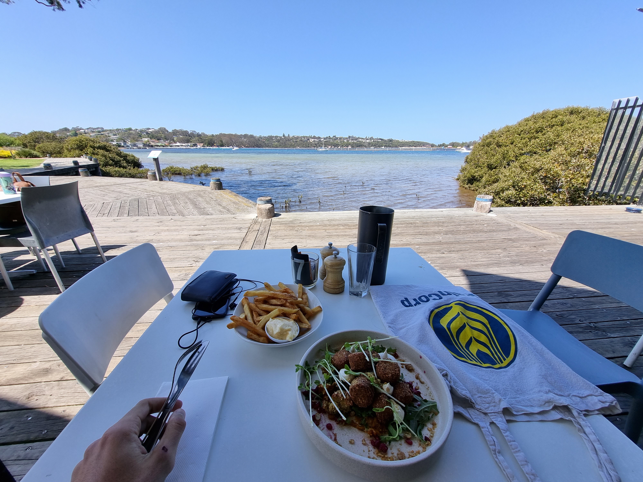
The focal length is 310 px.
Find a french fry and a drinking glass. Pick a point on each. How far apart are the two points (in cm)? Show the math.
French fry: at (270, 294), depth ≈ 58.5 cm
Drinking glass: at (360, 268), depth ≈ 64.5 cm
Offset in the image plane ≈ 18.4 cm
Depth offset = 64.5 - 58.5 = 6.0 cm
Distance = √(offset in the image plane² + depth offset²) = √(18.4² + 6.0²) = 19.4 cm
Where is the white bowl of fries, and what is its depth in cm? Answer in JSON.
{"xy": [276, 308], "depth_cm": 55.3}
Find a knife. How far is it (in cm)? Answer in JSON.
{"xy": [174, 395], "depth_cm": 39.1}
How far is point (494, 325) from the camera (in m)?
0.55
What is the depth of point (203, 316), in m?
0.58
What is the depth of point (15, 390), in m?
0.89
